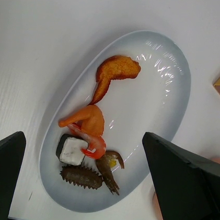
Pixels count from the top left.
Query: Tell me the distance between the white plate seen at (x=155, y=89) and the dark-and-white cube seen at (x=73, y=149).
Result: about 176 millimetres
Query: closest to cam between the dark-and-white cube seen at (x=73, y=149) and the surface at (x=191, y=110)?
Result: the dark-and-white cube seen at (x=73, y=149)
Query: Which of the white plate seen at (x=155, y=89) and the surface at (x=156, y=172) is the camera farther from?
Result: the white plate seen at (x=155, y=89)
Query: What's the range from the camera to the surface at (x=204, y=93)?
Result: about 410 millimetres
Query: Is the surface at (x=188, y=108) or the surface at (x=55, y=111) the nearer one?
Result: the surface at (x=55, y=111)
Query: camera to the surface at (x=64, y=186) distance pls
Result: about 318 millimetres
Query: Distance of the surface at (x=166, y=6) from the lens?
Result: about 359 millimetres
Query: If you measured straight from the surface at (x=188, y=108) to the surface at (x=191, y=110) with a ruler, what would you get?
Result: about 8 millimetres
